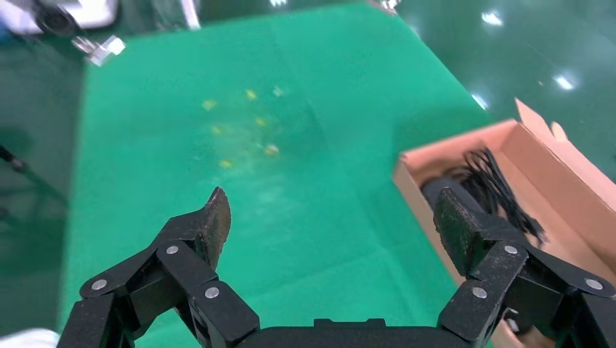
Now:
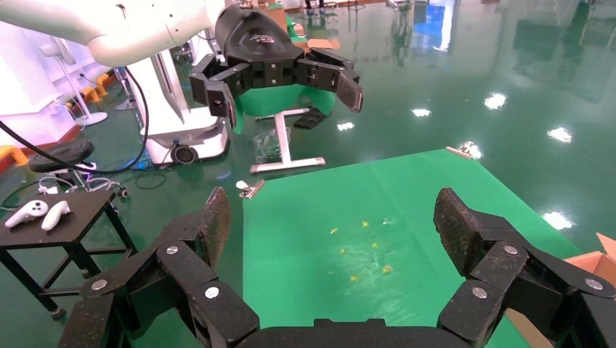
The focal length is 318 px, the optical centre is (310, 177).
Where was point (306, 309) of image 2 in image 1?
[158, 206]
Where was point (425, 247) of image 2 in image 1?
[322, 122]
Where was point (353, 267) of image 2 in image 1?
[227, 149]
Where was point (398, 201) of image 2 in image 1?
[298, 66]
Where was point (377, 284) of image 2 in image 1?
[255, 169]
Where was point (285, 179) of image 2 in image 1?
[151, 38]
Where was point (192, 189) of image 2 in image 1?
[77, 69]
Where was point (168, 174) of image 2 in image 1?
[39, 50]
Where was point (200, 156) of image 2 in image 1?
[83, 26]
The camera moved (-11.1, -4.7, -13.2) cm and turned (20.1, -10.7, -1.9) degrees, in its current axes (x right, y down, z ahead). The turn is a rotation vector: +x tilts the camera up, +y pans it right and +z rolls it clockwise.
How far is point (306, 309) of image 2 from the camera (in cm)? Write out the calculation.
Match in image 1: (158, 206)
Lens distortion: small
Corrected for the turn = (158, 206) rotated by (-20.1, 10.7, 1.9) degrees = (213, 316)
Shift in x = 213 - 306 = -93 px
Pixels from centre = 213 - 310 = -97 px
Depth = (focal length * move right - pixels from centre * move ahead) / shift = (318 * (-11.1) - (-97) * (-13.2)) / (-93) = (-3529.8 - 1280.4) / (-93) = -4810.2 / (-93) = 51.7 cm
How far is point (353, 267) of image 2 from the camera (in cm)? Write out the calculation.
Match in image 1: (227, 149)
Lens distortion: small
Corrected for the turn = (227, 149) rotated by (-20.1, 10.7, 1.9) degrees = (286, 260)
Shift in x = 286 - 353 = -67 px
Pixels from centre = 286 - 310 = -24 px
Depth = (focal length * move right - pixels from centre * move ahead) / shift = (318 * (-11.1) - (-24) * (-13.2)) / (-67) = (-3529.8 - 316.8) / (-67) = -3846.6 / (-67) = 57.4 cm
